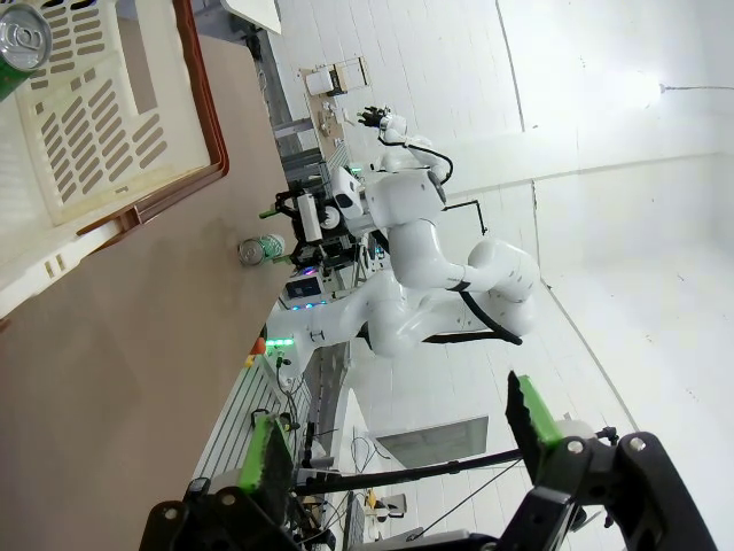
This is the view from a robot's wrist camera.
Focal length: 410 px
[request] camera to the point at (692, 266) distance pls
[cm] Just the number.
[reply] 349
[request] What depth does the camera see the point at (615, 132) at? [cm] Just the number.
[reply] 327
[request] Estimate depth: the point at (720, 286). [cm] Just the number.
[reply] 313
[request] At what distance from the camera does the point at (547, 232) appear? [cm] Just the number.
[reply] 383
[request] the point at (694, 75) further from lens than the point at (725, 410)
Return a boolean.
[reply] true
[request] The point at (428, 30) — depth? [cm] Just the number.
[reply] 298
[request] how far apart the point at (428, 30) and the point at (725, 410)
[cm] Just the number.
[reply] 382
